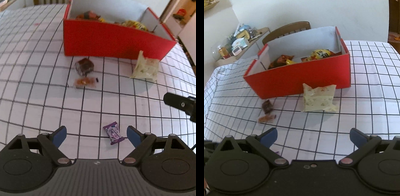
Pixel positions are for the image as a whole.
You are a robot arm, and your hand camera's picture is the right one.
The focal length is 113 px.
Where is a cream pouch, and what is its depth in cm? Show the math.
Position in the image: (319, 98)
Edge pixels: (303, 97), (333, 98)
Apparent size = sqrt((333 - 303)^2 + (98 - 97)^2) = 30 px
Real size ≈ 6.6 cm
Distance from the camera = focal length * real size / apparent size = 113 * 6.6 / 30 = 24.9 cm
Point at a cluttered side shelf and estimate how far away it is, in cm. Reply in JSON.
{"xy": [233, 59], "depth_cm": 63.7}
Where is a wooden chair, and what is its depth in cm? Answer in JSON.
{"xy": [288, 31], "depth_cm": 83.9}
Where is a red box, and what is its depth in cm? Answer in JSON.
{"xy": [301, 77], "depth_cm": 25.6}
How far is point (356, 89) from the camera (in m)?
0.281
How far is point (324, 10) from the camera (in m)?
0.787
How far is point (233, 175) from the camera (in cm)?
3.6
